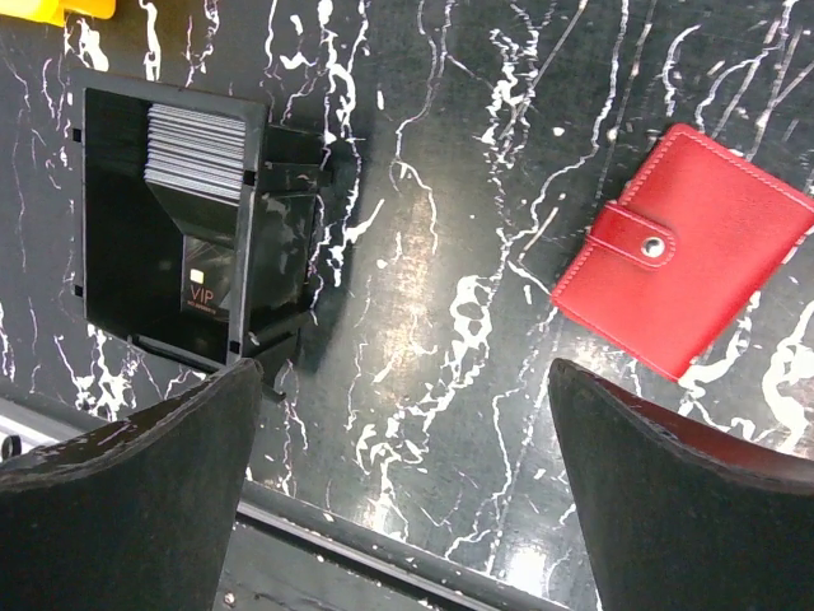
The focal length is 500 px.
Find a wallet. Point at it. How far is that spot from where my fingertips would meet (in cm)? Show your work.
Where the fingertips would meet: pixel (406, 376), depth ≈ 14.9 cm
Wallet: pixel (677, 253), depth ≈ 24.0 cm
Ahead = object depth - fingertip depth = 24.0 - 14.9 = 9.1 cm
Right of the fingertips ≈ 13.0 cm
Down from the fingertips ≈ -4.7 cm
Total distance = √(ahead² + right² + down²) = √(9.1² + 13.0² + (-4.7)²) = 16.5 cm
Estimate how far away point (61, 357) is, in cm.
43.1
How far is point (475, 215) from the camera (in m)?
0.28
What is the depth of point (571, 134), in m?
0.26
